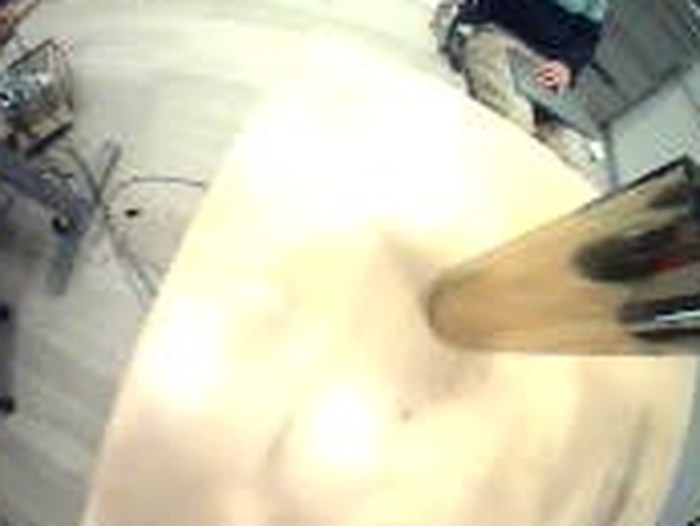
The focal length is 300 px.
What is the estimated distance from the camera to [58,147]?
982 mm

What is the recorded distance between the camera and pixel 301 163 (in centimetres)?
35.2

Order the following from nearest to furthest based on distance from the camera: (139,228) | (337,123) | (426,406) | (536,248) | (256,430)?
(536,248), (256,430), (426,406), (337,123), (139,228)

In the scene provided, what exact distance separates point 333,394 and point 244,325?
0.389 feet

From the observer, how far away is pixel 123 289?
94.6cm

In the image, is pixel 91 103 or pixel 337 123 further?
pixel 91 103

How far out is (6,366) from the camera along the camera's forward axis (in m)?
0.703

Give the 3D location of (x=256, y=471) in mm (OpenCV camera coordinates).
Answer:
(-89, 216, 255)

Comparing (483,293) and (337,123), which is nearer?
(483,293)

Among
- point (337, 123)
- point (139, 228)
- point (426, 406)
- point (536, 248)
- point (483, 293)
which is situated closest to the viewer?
point (536, 248)

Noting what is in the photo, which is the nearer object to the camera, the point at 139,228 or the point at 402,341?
the point at 402,341

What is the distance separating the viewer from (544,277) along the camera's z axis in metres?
0.183

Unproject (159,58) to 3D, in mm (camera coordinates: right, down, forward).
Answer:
(-903, -1123, 1233)

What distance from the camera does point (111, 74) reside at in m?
1.155

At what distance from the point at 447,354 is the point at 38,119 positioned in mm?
1953

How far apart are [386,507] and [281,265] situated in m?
0.302

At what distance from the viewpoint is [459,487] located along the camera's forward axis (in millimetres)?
305

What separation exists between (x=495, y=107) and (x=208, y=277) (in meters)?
0.907

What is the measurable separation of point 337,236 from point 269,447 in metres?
0.240

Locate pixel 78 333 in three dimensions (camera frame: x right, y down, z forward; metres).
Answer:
(-1.043, 0.242, 0.852)

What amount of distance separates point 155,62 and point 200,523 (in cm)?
186.7

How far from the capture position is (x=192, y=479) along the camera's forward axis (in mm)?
234

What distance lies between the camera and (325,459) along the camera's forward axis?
0.276 m
